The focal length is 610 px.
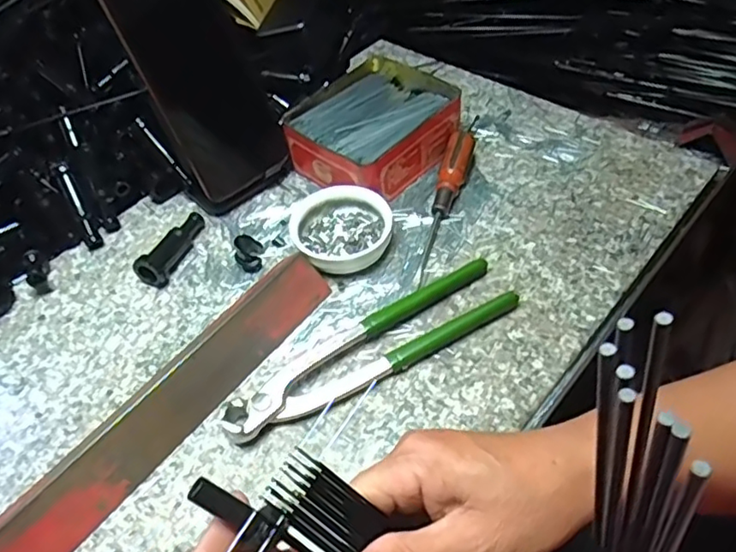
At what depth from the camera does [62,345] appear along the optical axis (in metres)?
0.422

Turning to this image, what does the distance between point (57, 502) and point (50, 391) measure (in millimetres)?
93

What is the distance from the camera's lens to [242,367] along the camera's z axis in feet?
1.291

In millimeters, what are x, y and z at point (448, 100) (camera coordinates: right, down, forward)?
(67, -146, 510)

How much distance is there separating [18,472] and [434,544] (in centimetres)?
26.0

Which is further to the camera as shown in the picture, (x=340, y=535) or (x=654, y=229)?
(x=654, y=229)

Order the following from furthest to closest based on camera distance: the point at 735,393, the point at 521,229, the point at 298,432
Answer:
the point at 521,229 → the point at 298,432 → the point at 735,393

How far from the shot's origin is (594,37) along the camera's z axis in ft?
1.922

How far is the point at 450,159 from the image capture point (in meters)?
0.483

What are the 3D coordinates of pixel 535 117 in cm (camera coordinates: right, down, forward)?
(15.0, -14.2, 54.8)

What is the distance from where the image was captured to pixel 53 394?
39.7 centimetres

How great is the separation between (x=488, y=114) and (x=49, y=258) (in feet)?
1.297

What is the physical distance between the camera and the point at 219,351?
38.7cm

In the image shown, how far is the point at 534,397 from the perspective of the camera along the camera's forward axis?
36.7 cm

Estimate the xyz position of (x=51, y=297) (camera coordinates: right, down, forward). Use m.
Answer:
(-0.235, 0.016, 0.454)

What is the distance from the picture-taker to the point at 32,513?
322 millimetres

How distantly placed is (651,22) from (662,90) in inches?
2.95

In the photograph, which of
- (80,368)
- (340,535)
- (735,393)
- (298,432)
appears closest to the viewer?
(340,535)

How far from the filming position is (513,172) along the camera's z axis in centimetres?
50.1

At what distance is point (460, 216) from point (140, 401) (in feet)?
0.860

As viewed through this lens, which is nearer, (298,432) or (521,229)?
(298,432)

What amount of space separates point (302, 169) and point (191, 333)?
173mm
